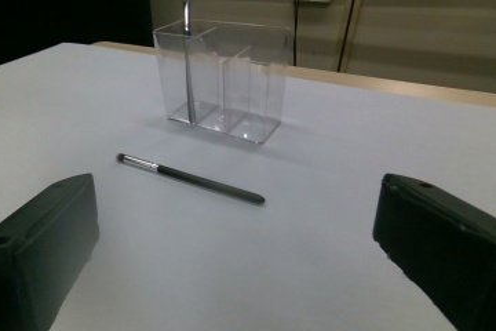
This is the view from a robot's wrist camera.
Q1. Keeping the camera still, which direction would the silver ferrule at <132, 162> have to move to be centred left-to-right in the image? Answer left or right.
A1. right

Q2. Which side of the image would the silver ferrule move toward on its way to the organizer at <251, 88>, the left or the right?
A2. right

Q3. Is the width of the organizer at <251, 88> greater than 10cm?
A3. Yep.

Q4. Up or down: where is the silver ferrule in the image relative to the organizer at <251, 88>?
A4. down

